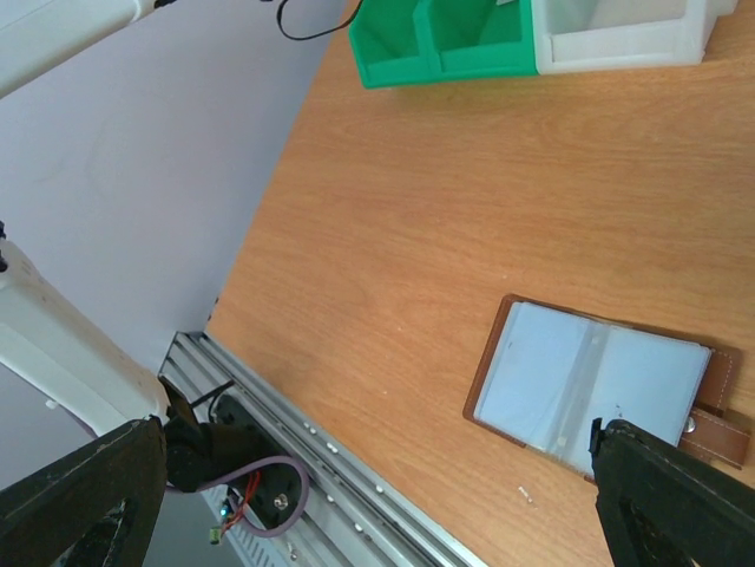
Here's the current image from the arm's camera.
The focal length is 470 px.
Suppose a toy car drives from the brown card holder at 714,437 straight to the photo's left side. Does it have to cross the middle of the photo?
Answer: Yes
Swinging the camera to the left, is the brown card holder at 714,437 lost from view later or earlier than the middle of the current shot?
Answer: Earlier
